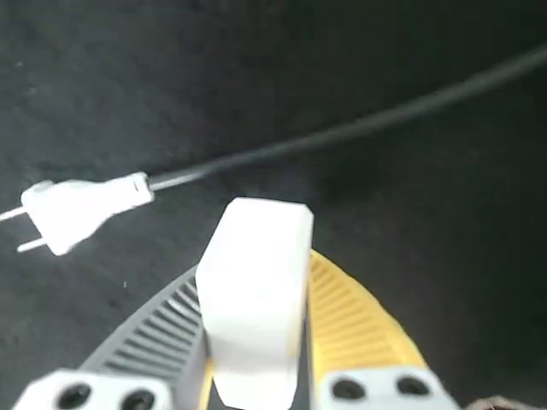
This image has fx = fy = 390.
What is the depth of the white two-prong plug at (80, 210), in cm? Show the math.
True size ≈ 2.1 cm
Edge pixels: (63, 182), (94, 233)
Size in the image = sqrt((94 - 63)^2 + (233 - 182)^2) = 60 px
Distance from the camera = focal length * true size / size in the image = 390 * 2.1 / 60 = 13.7 cm
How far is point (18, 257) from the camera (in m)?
0.158
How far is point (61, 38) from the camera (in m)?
0.125
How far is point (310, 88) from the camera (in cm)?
12.7
